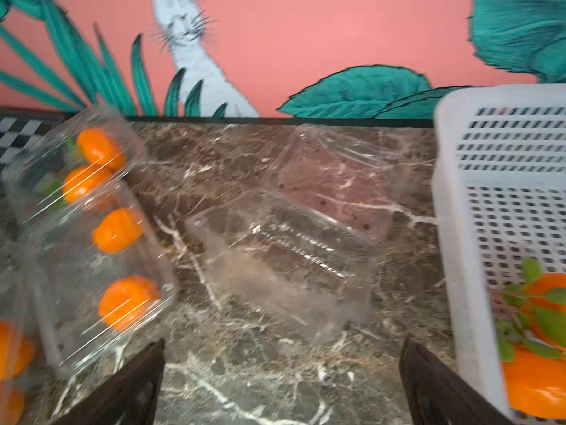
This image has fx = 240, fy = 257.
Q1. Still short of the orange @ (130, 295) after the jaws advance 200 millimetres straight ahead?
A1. no

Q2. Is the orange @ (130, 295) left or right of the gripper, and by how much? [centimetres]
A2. 16.9 to the left

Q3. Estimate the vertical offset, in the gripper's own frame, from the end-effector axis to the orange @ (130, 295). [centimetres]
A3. 10.1 down

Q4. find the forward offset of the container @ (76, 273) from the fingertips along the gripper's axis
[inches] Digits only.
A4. 7.8

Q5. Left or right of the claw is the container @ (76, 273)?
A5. left

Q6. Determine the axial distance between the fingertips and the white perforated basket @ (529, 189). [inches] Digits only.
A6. 9.1

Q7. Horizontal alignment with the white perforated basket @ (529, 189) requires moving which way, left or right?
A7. right

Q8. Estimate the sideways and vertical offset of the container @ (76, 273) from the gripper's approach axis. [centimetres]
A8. 28.8 to the left / 12.3 down

